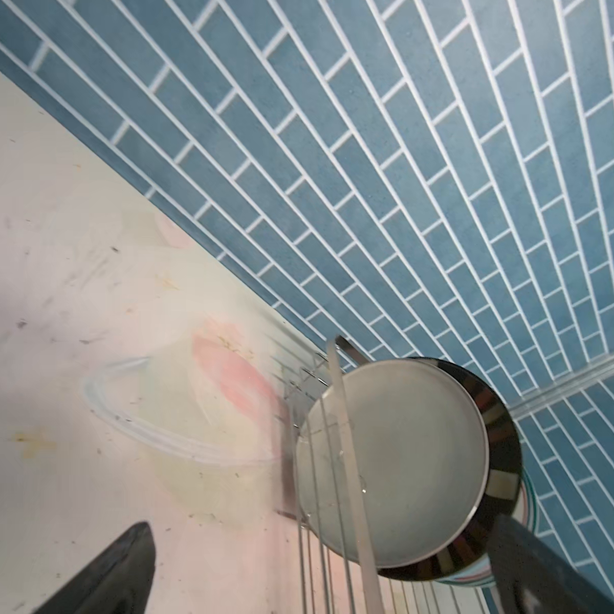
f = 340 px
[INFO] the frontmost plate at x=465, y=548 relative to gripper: Right: 0.128 m; down: 0.199 m; forward: 0.126 m
